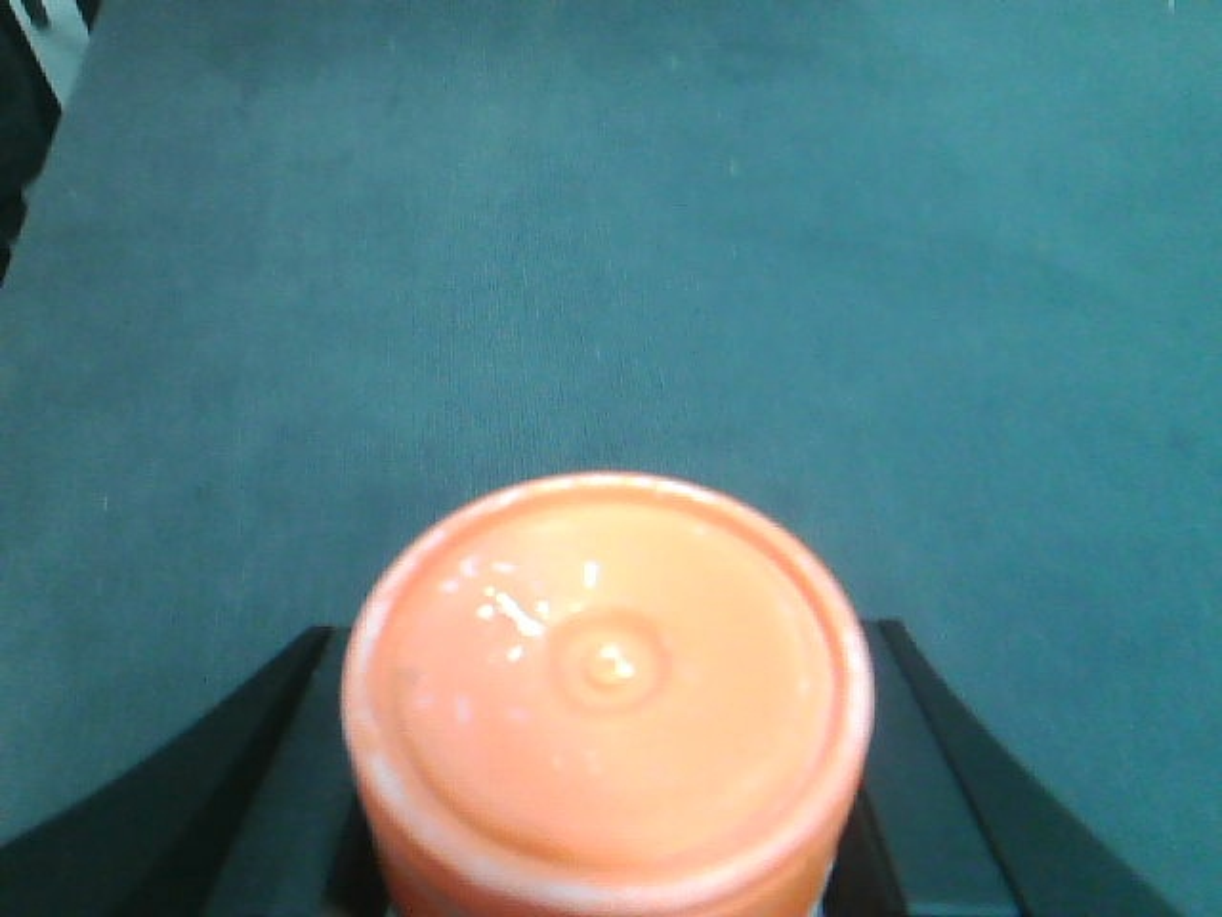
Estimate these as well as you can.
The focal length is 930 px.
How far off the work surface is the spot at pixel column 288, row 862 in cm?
30.7 cm
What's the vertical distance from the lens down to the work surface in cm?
39.0 cm
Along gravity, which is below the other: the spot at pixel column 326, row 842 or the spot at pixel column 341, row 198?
The spot at pixel column 341, row 198
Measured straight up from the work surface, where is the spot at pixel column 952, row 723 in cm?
30.1 cm
